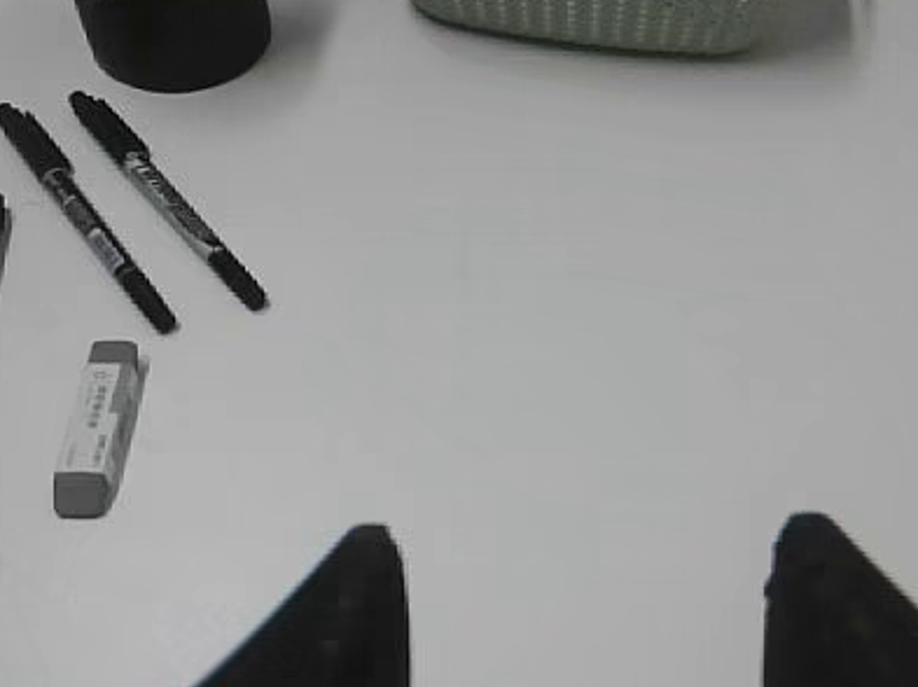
What's the distance to the eraser at (94, 452) from the camera position (centimeters)? A rough figure will do. Just the number. 36
How long do you think the eraser at (94, 452) is (centimeters)? A rough figure will do. Just the number. 6
